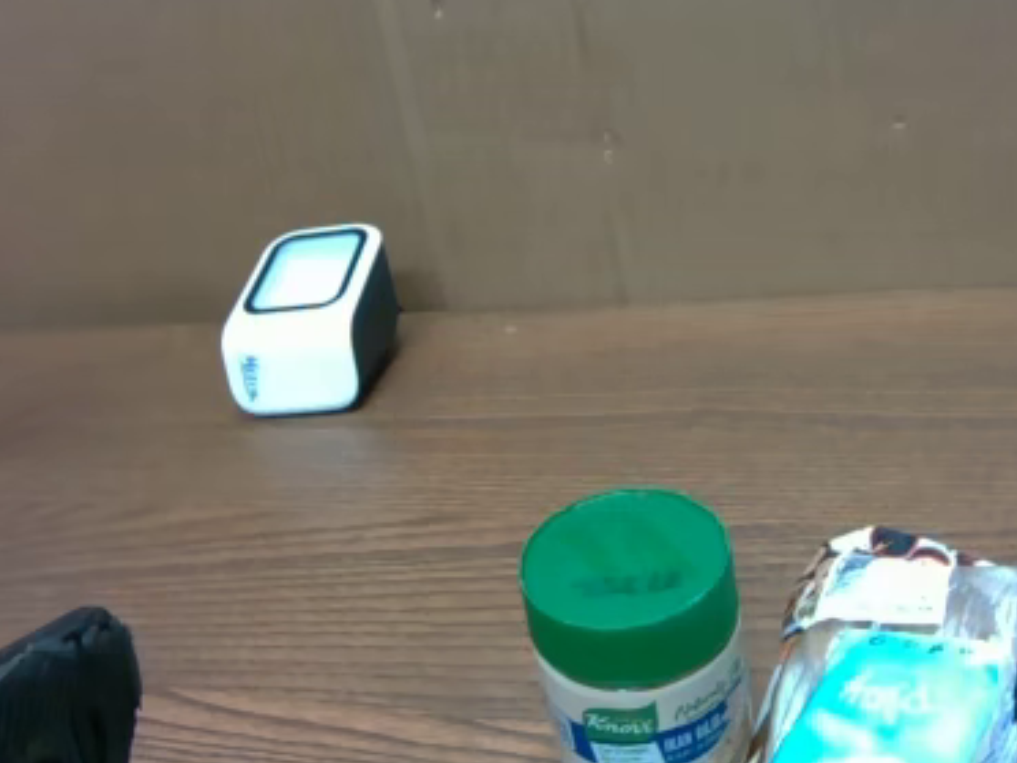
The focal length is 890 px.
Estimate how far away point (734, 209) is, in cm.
61.4
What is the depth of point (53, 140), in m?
0.744
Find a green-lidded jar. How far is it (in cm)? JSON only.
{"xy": [624, 567], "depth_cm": 26.4}
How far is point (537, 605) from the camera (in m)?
0.254
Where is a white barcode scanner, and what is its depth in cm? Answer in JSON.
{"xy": [310, 335], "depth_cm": 55.5}
